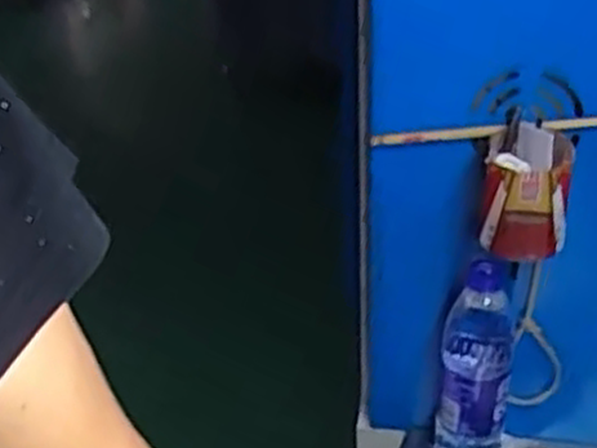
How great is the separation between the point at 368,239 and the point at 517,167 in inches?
8.71

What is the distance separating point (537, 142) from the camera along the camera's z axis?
2.296ft

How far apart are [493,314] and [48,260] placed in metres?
0.571

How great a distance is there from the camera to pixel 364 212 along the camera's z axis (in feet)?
2.811

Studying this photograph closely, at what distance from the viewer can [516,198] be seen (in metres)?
0.685

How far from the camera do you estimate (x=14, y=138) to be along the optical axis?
0.273 metres

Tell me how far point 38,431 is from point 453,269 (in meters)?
0.549

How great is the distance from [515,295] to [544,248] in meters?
0.114

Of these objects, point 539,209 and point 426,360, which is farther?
point 426,360

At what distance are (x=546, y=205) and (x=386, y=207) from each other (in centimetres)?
18.3

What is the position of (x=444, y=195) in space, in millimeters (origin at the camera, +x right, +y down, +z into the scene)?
(126, -25, 784)

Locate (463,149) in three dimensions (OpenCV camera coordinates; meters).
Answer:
(0.136, -0.062, 0.747)

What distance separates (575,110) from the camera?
2.352ft

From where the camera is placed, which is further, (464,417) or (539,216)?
(464,417)

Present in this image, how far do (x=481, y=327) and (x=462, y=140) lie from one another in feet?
0.579

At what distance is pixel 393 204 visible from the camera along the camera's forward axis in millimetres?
819

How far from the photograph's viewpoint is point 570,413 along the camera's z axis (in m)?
1.053

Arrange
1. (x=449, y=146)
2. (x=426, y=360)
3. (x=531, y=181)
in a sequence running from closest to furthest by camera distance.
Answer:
(x=531, y=181) → (x=449, y=146) → (x=426, y=360)

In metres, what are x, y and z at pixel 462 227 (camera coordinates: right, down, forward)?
(0.143, 0.003, 0.787)

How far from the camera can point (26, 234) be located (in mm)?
281

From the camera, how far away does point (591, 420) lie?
3.408 feet

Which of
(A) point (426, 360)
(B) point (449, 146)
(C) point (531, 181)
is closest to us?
(C) point (531, 181)

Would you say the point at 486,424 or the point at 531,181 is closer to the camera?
the point at 531,181
